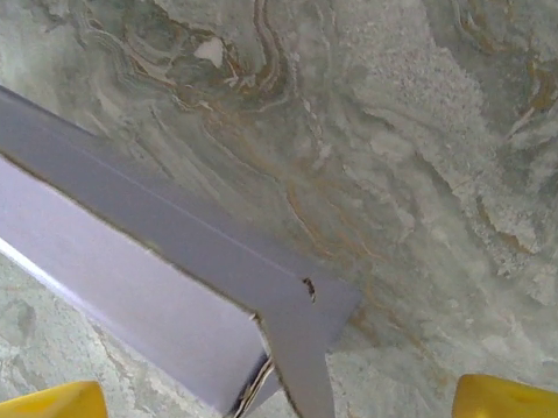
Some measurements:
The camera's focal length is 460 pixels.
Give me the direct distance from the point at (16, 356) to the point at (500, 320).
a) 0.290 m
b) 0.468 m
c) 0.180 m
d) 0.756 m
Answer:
a)
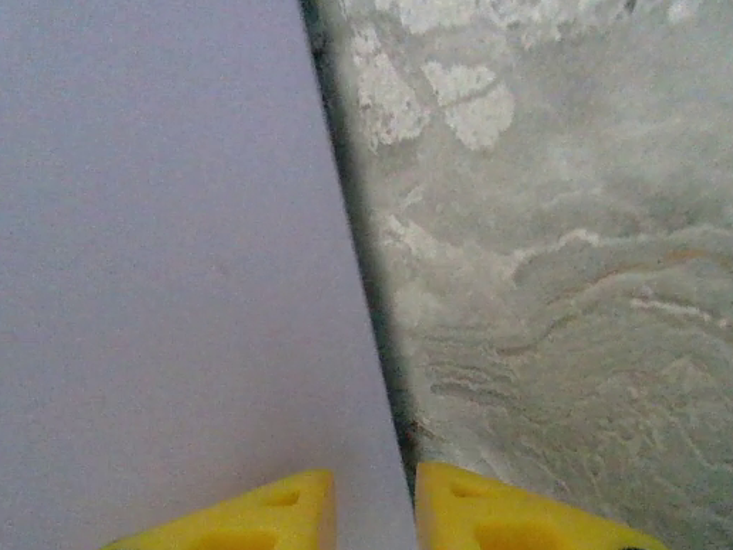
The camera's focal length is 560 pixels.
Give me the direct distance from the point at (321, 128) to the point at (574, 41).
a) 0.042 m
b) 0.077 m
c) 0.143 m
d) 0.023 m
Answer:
a)
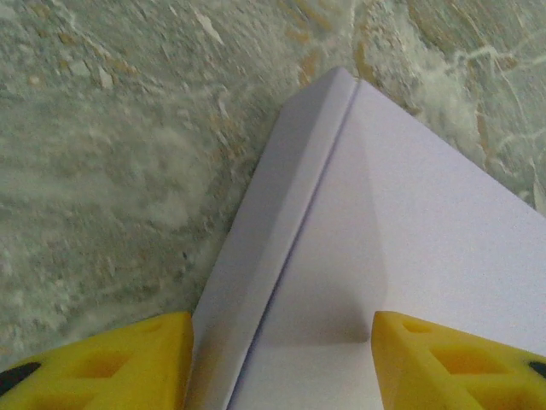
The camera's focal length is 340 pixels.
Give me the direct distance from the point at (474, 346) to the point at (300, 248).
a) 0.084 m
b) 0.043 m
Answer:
b)
